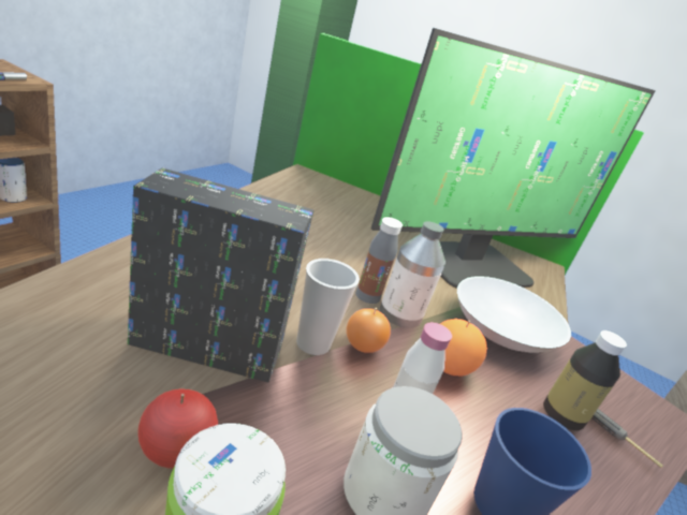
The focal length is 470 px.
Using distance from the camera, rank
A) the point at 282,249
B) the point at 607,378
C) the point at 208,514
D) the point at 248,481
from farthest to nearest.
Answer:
the point at 607,378 > the point at 282,249 > the point at 248,481 > the point at 208,514

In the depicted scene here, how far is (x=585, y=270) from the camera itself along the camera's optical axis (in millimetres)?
2582

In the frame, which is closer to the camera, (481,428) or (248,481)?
(248,481)

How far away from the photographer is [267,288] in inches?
19.31

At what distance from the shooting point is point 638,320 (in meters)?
2.520

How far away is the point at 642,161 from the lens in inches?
90.51

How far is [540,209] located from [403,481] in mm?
728

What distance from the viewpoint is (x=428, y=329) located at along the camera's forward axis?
492mm

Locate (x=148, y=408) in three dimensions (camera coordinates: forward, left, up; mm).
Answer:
(420, 174, -135)

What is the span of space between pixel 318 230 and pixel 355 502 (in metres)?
0.588

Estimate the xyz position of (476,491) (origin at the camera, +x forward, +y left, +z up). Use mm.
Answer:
(480, -135, -239)

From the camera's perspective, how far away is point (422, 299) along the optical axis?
0.697 m

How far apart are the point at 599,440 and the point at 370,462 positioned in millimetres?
373

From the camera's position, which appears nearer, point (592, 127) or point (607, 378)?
point (607, 378)

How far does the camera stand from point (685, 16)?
6.761ft

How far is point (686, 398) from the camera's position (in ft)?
6.348

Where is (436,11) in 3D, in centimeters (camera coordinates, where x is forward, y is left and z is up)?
(258.0, -50.9, 135.2)

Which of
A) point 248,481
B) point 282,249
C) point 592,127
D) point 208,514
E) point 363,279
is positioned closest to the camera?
point 208,514

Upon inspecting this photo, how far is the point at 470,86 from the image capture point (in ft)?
2.425

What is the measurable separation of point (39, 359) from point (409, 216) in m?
0.581

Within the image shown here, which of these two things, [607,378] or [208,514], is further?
[607,378]

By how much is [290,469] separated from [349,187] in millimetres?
842

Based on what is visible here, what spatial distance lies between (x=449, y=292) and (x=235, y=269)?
479 mm
